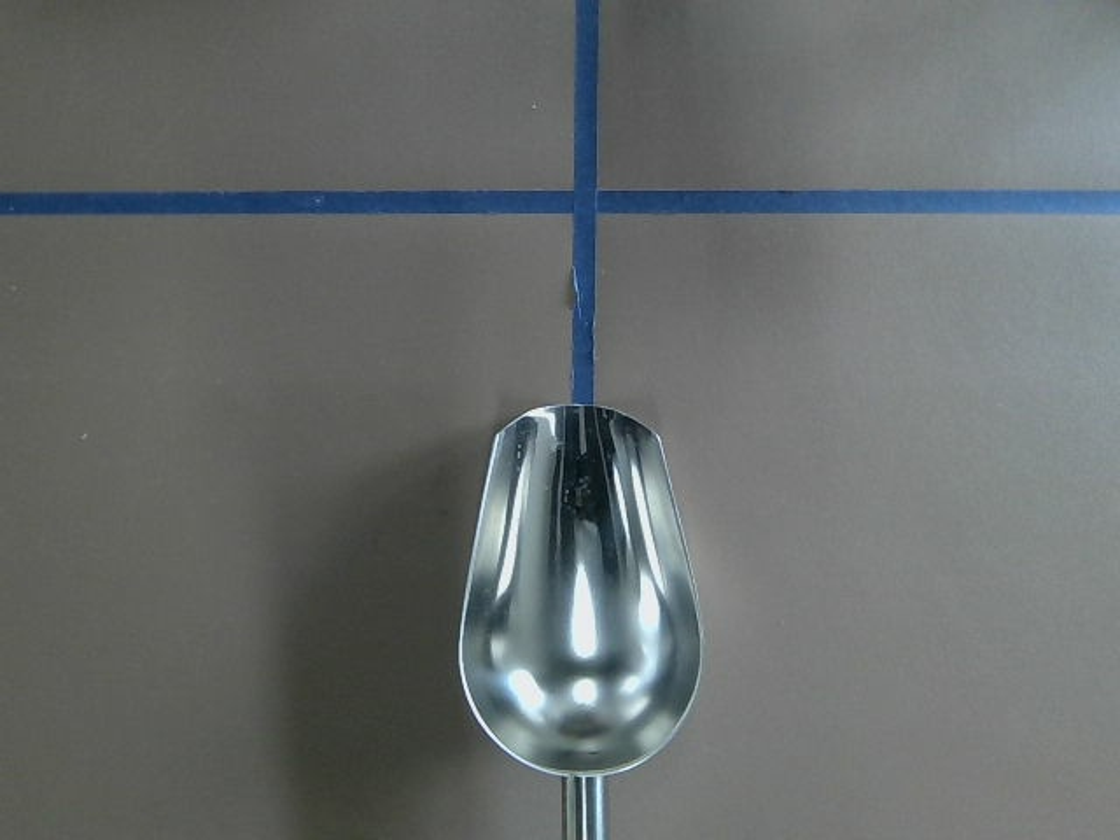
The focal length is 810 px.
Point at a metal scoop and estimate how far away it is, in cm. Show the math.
Pixel: (581, 622)
Edge pixels: (462, 623), (699, 623)
Size in pixels = 699 - 462 = 237 px
True size ~ 9.5 cm
Depth = focal length * true size / size in pixels = 810 * 9.5 / 237 = 32.5 cm
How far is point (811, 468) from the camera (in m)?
0.357
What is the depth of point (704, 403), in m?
0.357
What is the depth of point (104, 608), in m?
0.366
